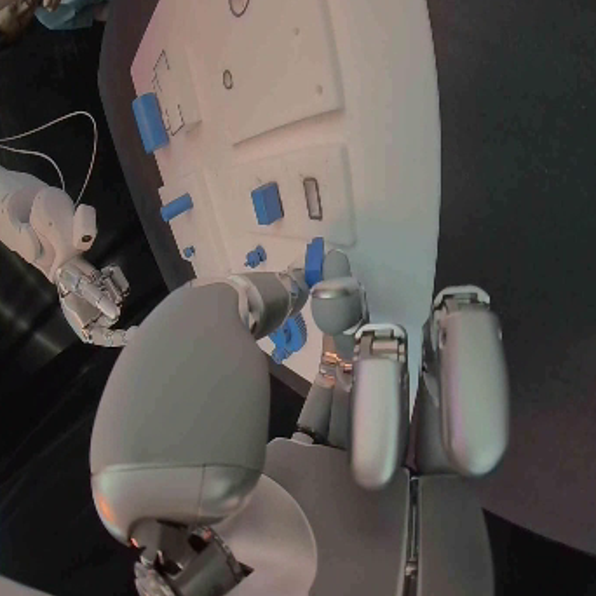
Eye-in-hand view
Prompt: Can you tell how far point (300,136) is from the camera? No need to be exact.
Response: 14 cm

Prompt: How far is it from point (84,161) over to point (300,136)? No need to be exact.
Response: 82 cm

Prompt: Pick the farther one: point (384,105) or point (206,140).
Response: point (206,140)

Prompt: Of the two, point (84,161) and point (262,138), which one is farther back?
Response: point (84,161)

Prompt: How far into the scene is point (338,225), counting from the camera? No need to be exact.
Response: 15 cm

